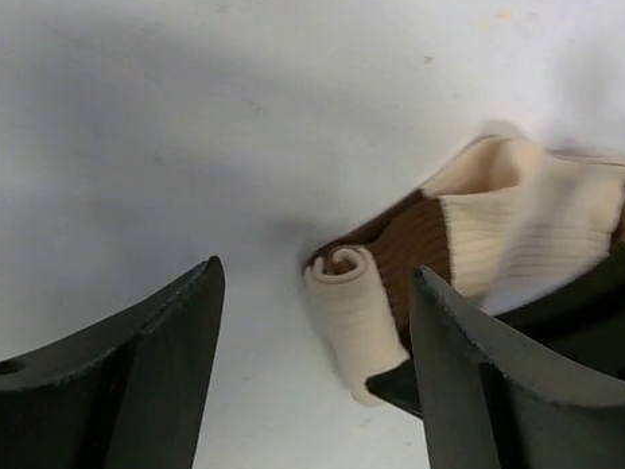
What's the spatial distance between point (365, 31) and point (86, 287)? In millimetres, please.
It's about 125 millimeters.
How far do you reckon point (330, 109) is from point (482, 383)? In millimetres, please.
I'd say 131 millimeters.
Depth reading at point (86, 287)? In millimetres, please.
Close to 164 millimeters.
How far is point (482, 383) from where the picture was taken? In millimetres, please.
Roughly 75 millimeters from the viewpoint.
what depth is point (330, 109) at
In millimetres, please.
Looks like 187 millimeters.
